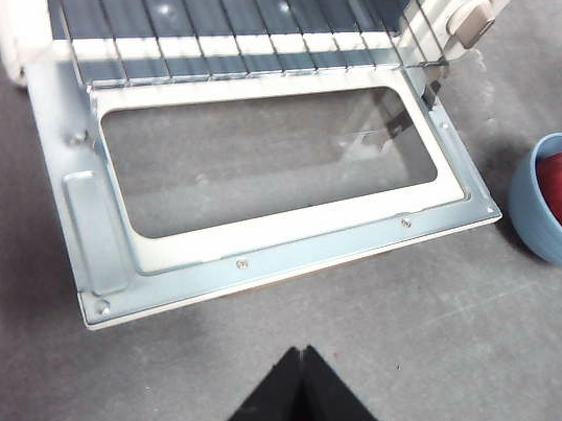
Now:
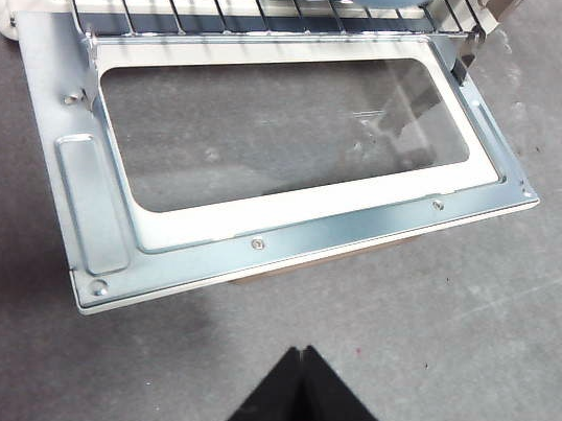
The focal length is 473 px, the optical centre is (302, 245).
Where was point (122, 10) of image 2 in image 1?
[117, 58]
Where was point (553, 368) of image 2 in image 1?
[516, 367]
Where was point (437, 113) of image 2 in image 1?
[409, 135]
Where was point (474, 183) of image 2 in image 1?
[441, 201]
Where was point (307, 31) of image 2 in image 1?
[287, 69]
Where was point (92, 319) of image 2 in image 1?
[97, 333]
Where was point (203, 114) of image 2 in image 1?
[194, 143]
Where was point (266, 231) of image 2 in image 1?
[250, 252]
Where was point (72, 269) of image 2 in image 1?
[79, 291]
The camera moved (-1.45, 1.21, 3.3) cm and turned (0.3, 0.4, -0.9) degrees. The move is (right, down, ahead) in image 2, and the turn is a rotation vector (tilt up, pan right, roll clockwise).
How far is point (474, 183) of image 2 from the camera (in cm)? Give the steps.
Same point in image 1: (441, 201)
Lens distortion: small
Corrected for the turn = (441, 201) rotated by (-0.3, -0.4, 0.9) degrees = (438, 206)
Parallax in x = 438 - 474 = -36 px
Pixels from centre = 438 - 302 = 136 px
Depth = (focal length · move right - pixels from centre · move ahead) / parallax = (473 · (-1.45) - 136 · 3.3) / (-36) = (-685.85 - 448.8) / (-36) = -1134.65 / (-36) = 31.5 cm
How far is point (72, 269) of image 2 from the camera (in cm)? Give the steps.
Same point in image 1: (79, 291)
Lens distortion: small
Corrected for the turn = (79, 291) rotated by (-0.3, -0.4, 0.9) degrees = (74, 290)
Parallax in y = 290 - 269 = 21 px
Pixels from centre = 290 - 245 = 45 px
Depth = (focal length · move down - pixels from centre · move ahead) / parallax = (473 · 1.21 - 45 · 3.3) / 21 = (572.33 - 148.5) / 21 = 423.83 / 21 = 20.2 cm
